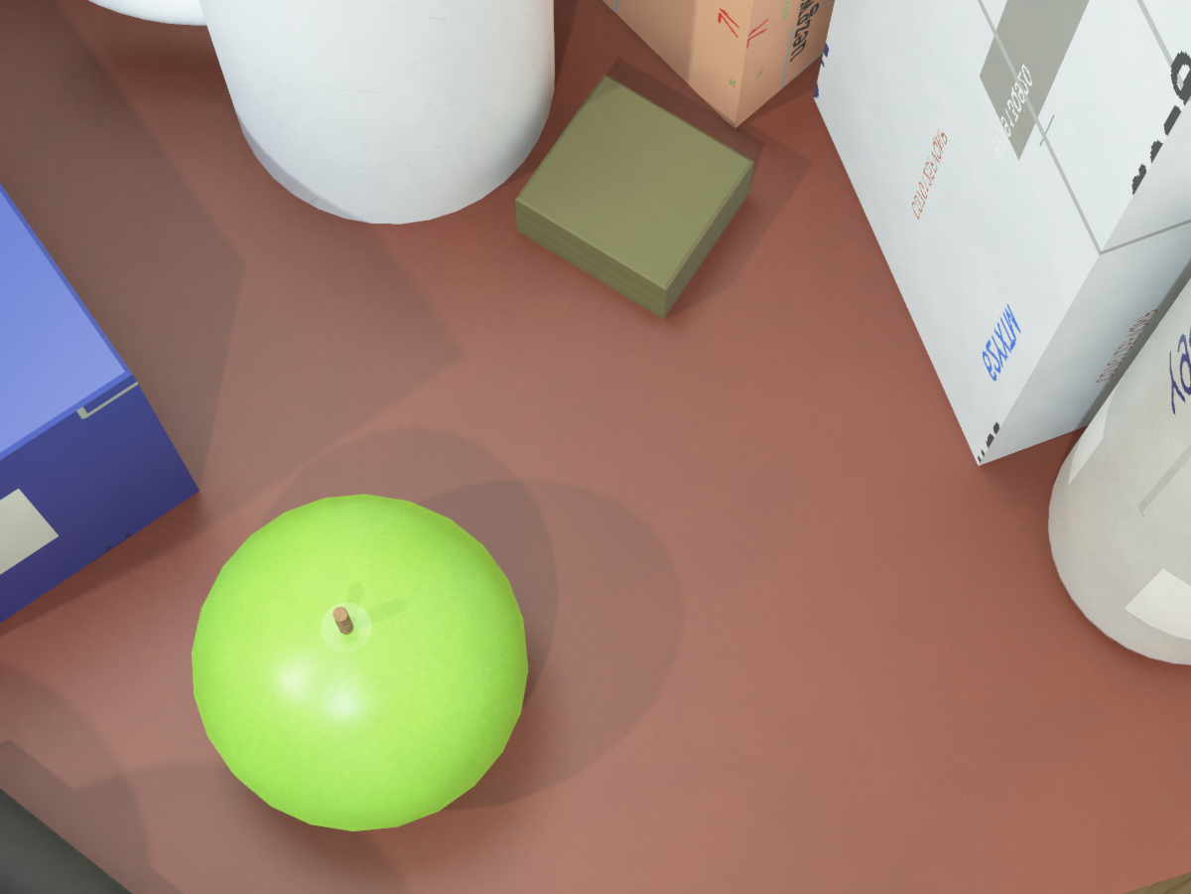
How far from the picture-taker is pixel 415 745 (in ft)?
1.273

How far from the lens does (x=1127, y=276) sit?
36.3 cm

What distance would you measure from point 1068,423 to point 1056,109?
0.116 meters

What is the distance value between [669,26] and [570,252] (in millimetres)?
50

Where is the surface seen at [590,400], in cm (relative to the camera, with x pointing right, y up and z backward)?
(-0.1, 0.9, -45.6)

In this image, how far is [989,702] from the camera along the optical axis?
439mm

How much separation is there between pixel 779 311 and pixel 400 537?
106 mm

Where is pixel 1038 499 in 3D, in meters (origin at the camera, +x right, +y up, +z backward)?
(0.087, -0.010, -0.451)

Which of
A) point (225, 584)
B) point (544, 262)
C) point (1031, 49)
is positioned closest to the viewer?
point (1031, 49)

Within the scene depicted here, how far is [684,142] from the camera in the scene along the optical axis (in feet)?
1.488

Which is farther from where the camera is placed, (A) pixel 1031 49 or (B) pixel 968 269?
(B) pixel 968 269

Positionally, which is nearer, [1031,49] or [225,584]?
[1031,49]

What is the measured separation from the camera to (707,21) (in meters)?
0.444

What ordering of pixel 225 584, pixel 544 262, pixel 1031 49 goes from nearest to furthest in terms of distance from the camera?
pixel 1031 49 → pixel 225 584 → pixel 544 262

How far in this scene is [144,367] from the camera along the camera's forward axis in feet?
1.501

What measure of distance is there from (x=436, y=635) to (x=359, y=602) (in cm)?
1.4

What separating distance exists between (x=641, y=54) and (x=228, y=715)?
17.0 cm

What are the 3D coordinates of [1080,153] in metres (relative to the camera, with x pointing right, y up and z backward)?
(0.072, 0.043, -0.339)

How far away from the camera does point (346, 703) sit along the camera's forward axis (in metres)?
0.384

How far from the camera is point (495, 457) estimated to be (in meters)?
0.452

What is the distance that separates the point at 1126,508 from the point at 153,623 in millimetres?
185

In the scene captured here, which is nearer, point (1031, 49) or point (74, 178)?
point (1031, 49)

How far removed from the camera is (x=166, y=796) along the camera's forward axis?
432 millimetres
